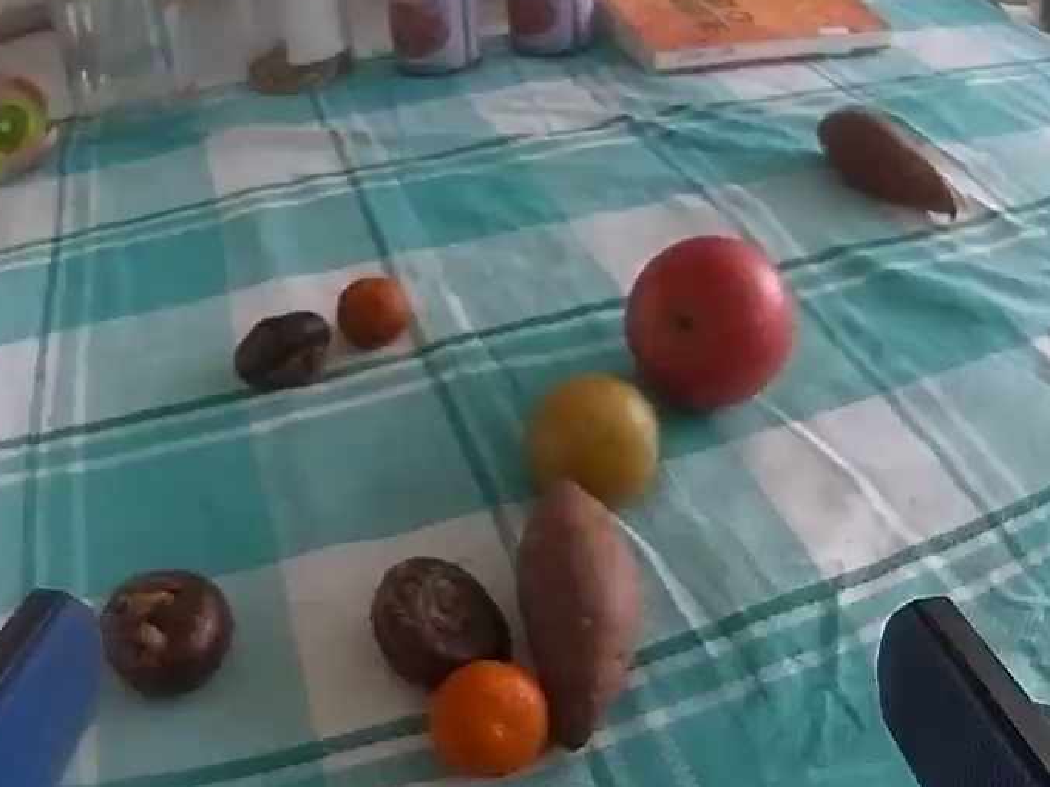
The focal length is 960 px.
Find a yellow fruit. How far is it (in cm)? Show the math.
Location: (593, 426)
Opposite edges: (530, 422), (658, 451)
Size in pixels = √((658 - 530)² + (451 - 422)²) = 131 px
Physical size ≈ 4.5 cm
Depth = focal length · physical size / size in pixels = 960 · 4.5 / 131 = 33.0 cm
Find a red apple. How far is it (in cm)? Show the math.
Location: (706, 315)
Opposite edges: (672, 246), (748, 397)
Size in pixels = √((748 - 672)² + (397 - 246)²) = 169 px
Physical size ≈ 6.5 cm
Depth = focal length · physical size / size in pixels = 960 · 6.5 / 169 = 36.9 cm
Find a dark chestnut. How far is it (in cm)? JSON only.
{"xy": [165, 628], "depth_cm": 27.8}
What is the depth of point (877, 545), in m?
0.315
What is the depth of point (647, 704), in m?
0.274
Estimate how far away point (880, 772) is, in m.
0.248
